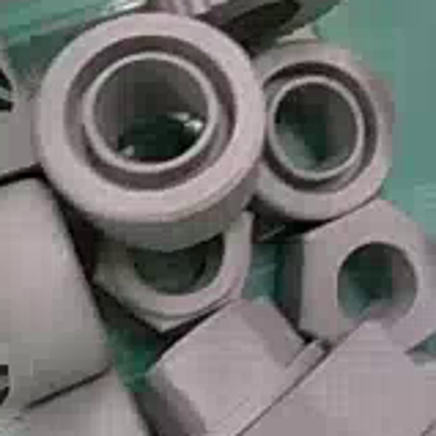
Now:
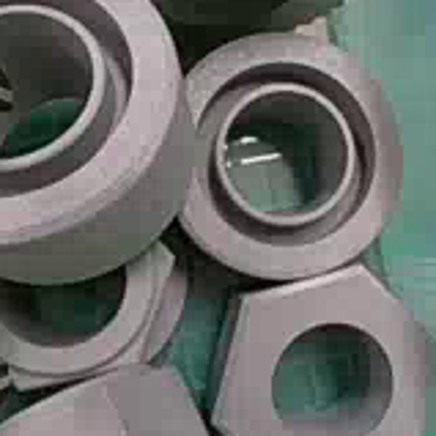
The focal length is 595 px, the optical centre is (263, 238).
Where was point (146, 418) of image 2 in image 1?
[264, 327]
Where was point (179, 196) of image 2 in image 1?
[260, 169]
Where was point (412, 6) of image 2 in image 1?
[388, 9]
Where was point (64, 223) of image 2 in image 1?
[216, 197]
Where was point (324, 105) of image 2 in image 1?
[335, 88]
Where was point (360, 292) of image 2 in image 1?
[384, 217]
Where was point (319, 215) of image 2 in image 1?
[345, 167]
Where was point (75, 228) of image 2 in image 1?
[221, 200]
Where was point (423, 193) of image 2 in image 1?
[414, 139]
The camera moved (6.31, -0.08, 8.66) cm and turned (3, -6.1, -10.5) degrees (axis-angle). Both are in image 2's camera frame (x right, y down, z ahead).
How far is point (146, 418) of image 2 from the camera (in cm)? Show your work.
Same point in image 1: (264, 327)
Lens distortion: small
Without the rotation = (264, 327) rotated by (-3, 6.1, 10.5) degrees = (308, 364)
Shift in x = 308 - 146 = 162 px
Pixels from centre = 308 - 263 = 45 px
Depth = (focal length · move right - pixels from centre · move ahead) / shift = (595 · 6.31 - 45 · 8.66) / 162 = (3754.45 - 389.7) / 162 = 3364.75 / 162 = 20.8 cm
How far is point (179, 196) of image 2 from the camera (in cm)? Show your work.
Same point in image 1: (260, 169)
Lens distortion: small
Without the rotation = (260, 169) rotated by (-3, 6.1, 10.5) degrees = (333, 206)
Shift in x = 333 - 179 = 154 px
Pixels from centre = 333 - 263 = 70 px
Depth = (focal length · move right - pixels from centre · move ahead) / shift = (595 · 6.31 - 70 · 8.66) / 154 = (3754.45 - 606.2) / 154 = 3148.25 / 154 = 20.4 cm
